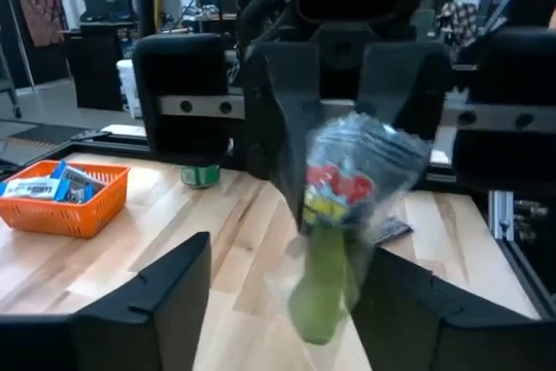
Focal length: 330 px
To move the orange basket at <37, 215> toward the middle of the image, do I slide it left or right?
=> Right
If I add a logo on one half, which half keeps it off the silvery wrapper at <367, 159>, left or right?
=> Left
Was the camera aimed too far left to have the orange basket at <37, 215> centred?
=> No
